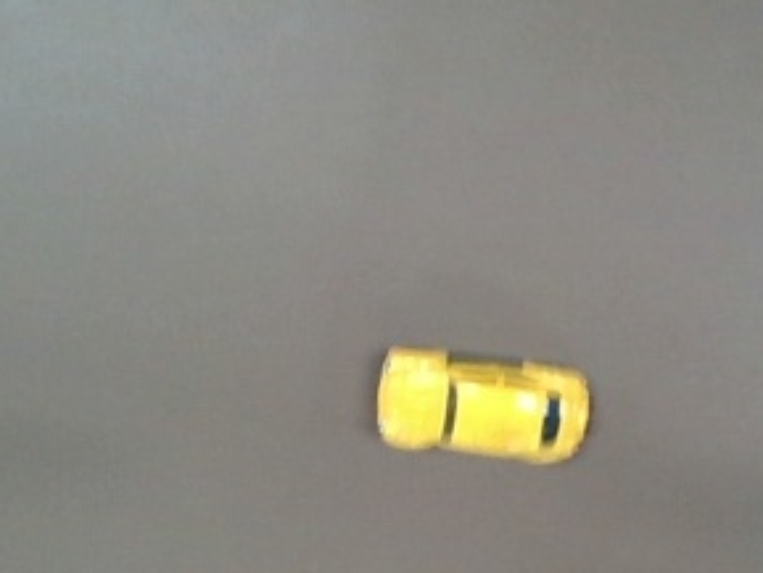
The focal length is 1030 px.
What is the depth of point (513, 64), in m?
0.508
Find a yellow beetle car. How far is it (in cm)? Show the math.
Location: (465, 402)
Edges: (378, 394), (587, 417)
Size in the image = sqrt((587 - 378)^2 + (417 - 394)^2) = 210 px
Real size ≈ 10.4 cm
Distance from the camera = focal length * real size / size in the image = 1030 * 10.4 / 210 = 51.0 cm
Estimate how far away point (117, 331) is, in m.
0.519
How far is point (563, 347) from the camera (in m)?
0.526
